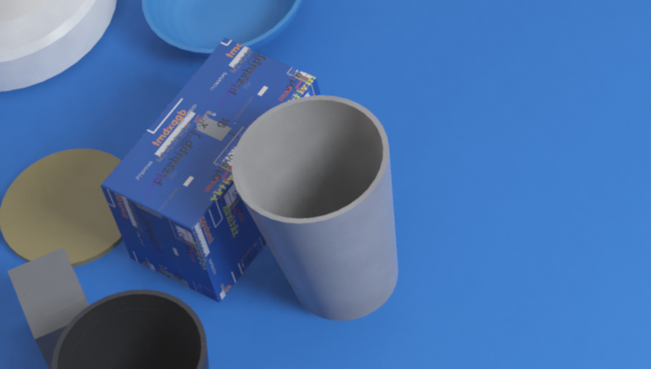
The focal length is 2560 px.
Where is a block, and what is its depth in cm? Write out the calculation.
Location: (48, 297)
Edges: (27, 320), (84, 296)
Span in the image = sqrt((84 - 27)^2 + (320 - 296)^2) = 62 px
Real span ≈ 3.4 cm
Distance from the camera = focal length * real span / span in the image = 2560 * 3.4 / 62 = 140.4 cm
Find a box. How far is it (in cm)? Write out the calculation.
Location: (192, 173)
Edges: (155, 269), (263, 54)
Span in the image = sqrt((263 - 155)^2 + (269 - 54)^2) = 241 px
Real span ≈ 13.8 cm
Distance from the camera = focal length * real span / span in the image = 2560 * 13.8 / 241 = 146.6 cm
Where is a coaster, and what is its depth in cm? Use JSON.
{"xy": [61, 207], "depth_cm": 151.5}
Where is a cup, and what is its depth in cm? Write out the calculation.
Location: (318, 179)
Edges: (250, 214), (392, 203)
Span in the image = sqrt((392 - 250)^2 + (214 - 203)^2) = 142 px
Real span ≈ 7.9 cm
Distance from the camera = focal length * real span / span in the image = 2560 * 7.9 / 142 = 142.4 cm
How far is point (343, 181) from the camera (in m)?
1.433
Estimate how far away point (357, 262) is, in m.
1.385
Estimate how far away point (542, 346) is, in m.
1.402
